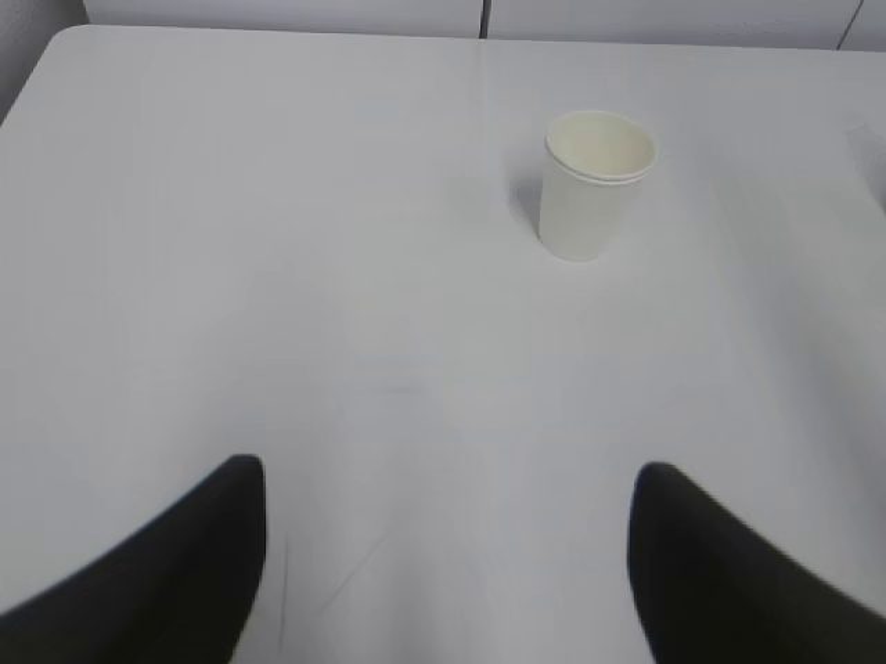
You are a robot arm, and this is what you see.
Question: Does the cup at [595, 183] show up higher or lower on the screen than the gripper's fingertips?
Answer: higher

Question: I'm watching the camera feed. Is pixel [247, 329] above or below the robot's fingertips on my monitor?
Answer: above

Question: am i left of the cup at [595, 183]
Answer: yep

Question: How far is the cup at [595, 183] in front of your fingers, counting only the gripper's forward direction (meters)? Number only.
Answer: 0.322

